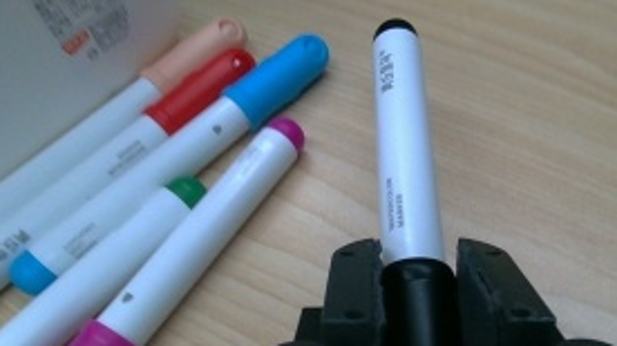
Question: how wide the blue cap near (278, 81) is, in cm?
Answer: 1.7 centimetres

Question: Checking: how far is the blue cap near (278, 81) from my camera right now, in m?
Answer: 0.178 metres

